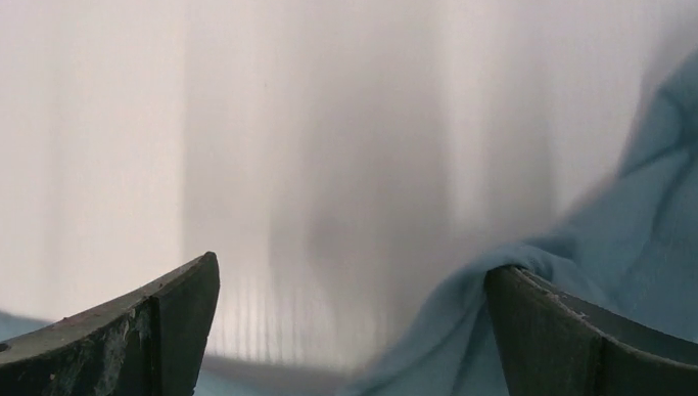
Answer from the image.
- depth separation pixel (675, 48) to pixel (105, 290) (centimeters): 6.1
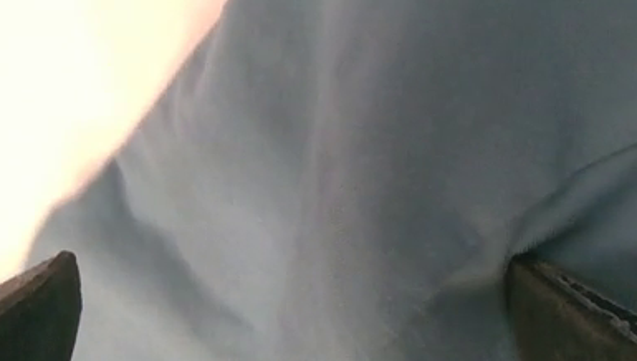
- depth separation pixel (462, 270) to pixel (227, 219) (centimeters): 3.9
